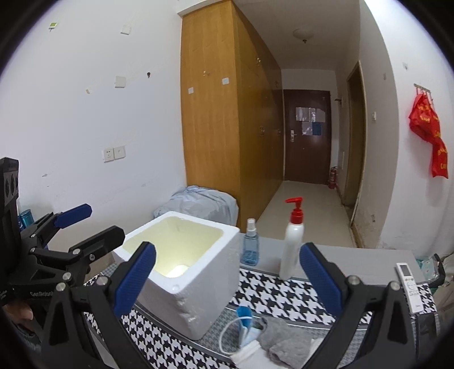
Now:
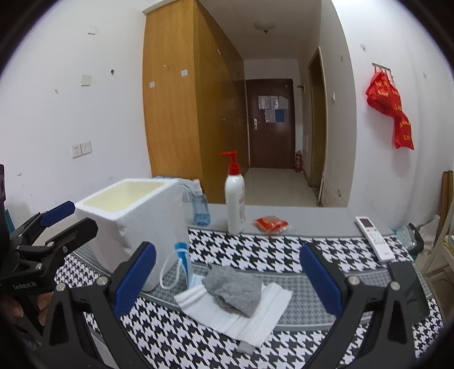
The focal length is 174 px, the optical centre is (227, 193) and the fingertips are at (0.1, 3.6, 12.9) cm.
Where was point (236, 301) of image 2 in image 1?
[289, 358]
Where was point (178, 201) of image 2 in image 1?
[236, 252]
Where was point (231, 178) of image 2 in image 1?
[294, 226]
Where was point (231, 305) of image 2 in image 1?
[283, 361]
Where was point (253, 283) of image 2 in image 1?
[304, 339]
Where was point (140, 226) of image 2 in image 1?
[199, 291]
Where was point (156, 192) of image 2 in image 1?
[217, 248]
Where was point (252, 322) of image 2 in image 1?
out of view
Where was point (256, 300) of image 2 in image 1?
[306, 356]
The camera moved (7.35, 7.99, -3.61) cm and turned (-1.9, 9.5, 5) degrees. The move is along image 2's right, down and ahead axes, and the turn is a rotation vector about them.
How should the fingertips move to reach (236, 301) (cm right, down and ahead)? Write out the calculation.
Same point in image 1: (289, 358)
Lens distortion: too large to triangulate
Depth ≈ 21.8 cm
Right of the camera ≈ 1.4 cm
Down from the camera ≈ 15.7 cm
Offset = (right, down, depth) − fingertips = (1.4, 15.7, 21.8) − (0.1, 3.6, 12.9) = (1.3, 12.1, 8.9) cm
Between the fingers? no
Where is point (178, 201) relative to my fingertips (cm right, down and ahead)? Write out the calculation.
Same point in image 1: (236, 252)
Lens distortion: small
With the camera's turn undone = (236, 252) rotated by (1.9, -9.5, -5) degrees = (212, 246)
Parallax in y = 246 − 201 = 45 px
Pixels from centre = 246 − 193 = 53 px
Depth = (focal length × move down − pixels from centre × move ahead) ÷ parallax = (174 × 7.99 − 53 × (-3.61)) ÷ 45 = (1390.26 − (-191.33)) ÷ 45 = 1581.59 ÷ 45 = 35.1 cm
Right of the camera ≈ -10.2 cm
Down from the camera ≈ 1.8 cm
Offset = (right, down, depth) − fingertips = (-10.2, 1.8, 35.1) − (0.1, 3.6, 12.9) = (-10.3, -1.8, 22.2) cm
Between the fingers? no
